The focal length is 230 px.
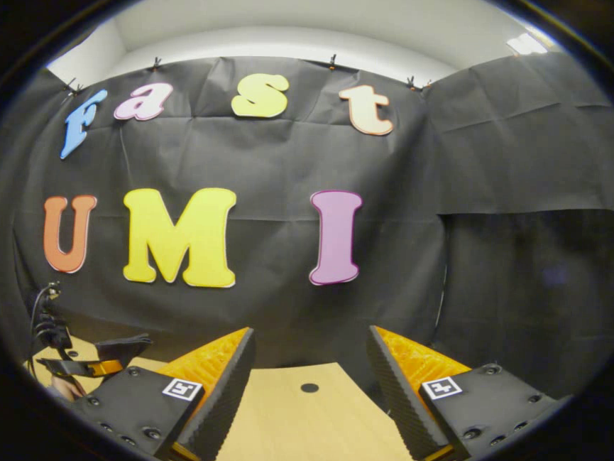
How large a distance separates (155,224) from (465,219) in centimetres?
111.6

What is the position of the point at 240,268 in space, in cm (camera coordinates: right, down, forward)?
(-20.2, 12.8, 66.2)

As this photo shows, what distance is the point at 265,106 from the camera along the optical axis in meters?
0.745

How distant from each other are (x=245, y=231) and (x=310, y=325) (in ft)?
1.384

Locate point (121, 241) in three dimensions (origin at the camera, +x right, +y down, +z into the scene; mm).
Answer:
(-614, 33, 572)

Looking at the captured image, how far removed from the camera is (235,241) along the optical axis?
66.5 centimetres

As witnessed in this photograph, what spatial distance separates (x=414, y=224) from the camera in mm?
818

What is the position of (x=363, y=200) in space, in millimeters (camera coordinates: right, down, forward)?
(195, -119, 774)

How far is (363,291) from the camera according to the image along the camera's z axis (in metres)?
0.758

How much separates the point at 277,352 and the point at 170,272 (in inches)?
18.84

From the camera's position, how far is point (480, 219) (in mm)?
686

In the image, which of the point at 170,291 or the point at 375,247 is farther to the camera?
the point at 375,247

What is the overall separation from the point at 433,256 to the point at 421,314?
0.276 metres

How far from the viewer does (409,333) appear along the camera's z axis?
2.533ft

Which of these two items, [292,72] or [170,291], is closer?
[170,291]

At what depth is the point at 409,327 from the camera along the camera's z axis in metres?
0.773

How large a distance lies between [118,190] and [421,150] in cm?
121.2

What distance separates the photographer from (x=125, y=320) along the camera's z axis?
1.773 feet

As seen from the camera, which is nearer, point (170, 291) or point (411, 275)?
point (170, 291)

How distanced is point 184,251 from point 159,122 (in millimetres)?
558

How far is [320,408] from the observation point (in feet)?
1.469
